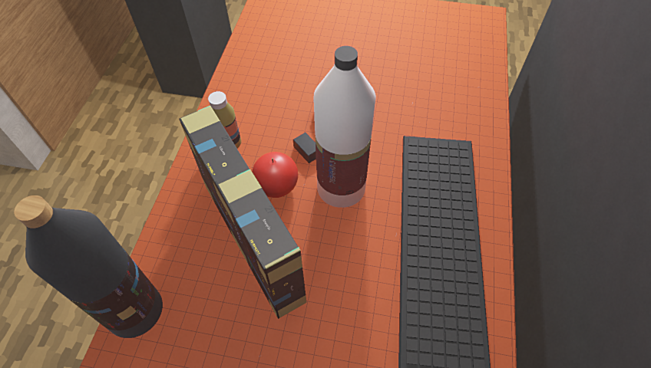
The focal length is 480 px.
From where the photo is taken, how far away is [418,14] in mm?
1142

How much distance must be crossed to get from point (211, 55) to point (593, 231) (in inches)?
70.67

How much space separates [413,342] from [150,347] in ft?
1.283

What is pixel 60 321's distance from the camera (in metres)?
1.627

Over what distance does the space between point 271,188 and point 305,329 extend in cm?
23.6

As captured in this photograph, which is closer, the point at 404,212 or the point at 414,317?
the point at 414,317

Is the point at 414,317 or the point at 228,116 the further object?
the point at 228,116

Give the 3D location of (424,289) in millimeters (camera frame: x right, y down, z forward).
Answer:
(155, 164, 741)

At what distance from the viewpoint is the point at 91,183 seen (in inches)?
76.48

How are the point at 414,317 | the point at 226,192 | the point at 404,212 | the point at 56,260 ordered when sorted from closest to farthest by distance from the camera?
the point at 56,260
the point at 226,192
the point at 414,317
the point at 404,212

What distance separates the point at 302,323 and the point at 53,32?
5.883 ft

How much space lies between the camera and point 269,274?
594 mm

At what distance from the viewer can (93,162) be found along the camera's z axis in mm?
2001

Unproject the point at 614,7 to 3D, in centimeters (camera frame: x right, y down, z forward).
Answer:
(47.4, -29.0, 78.1)

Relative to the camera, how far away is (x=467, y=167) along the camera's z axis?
2.853ft

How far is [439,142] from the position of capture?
2.959 feet

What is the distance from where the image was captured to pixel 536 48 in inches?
47.02

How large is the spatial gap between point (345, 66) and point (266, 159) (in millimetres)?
263

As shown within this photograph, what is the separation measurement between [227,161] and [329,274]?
0.831 feet

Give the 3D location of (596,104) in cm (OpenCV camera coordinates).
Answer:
(45.1, -13.2, 79.1)

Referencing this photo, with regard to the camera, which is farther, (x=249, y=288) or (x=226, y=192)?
(x=249, y=288)

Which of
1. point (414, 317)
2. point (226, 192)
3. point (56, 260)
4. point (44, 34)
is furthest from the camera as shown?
point (44, 34)

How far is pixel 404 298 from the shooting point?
73.6 cm
